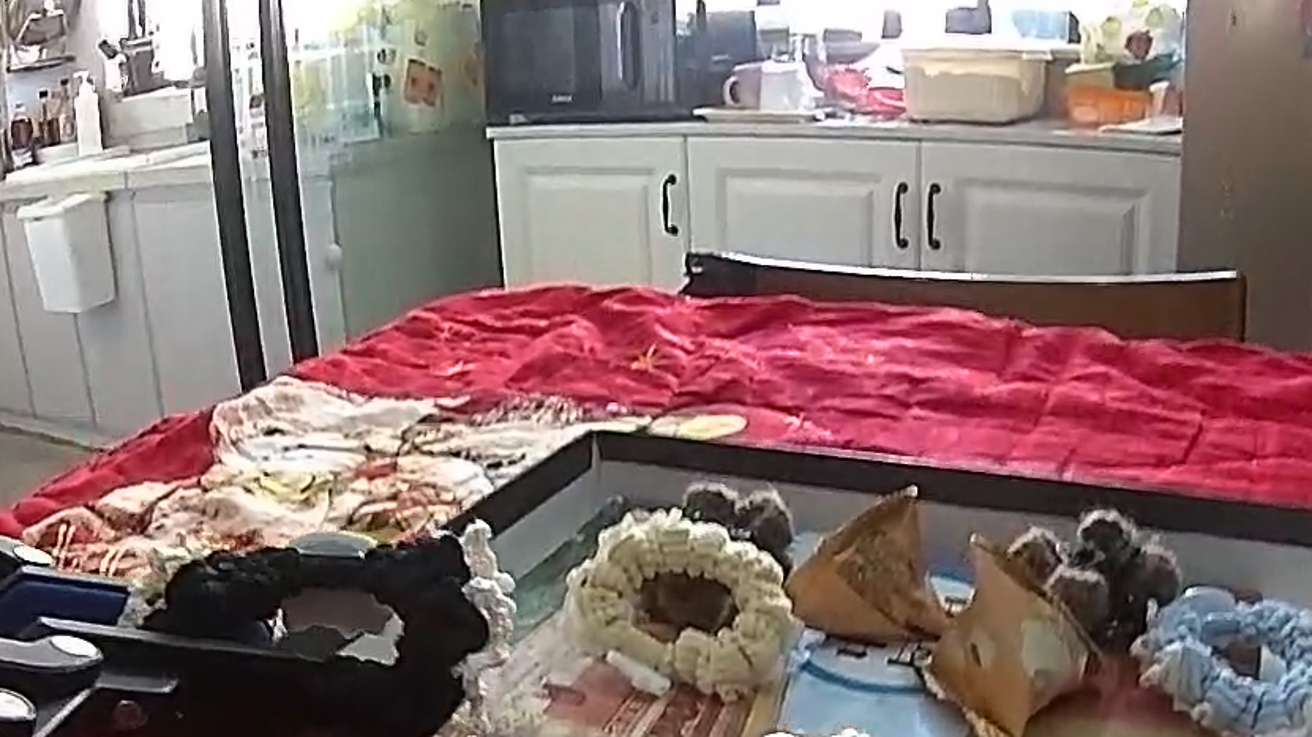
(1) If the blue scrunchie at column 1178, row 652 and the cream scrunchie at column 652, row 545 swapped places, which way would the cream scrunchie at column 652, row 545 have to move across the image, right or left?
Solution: right
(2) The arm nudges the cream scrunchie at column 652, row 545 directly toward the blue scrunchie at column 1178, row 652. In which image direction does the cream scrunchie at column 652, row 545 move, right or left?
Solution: right
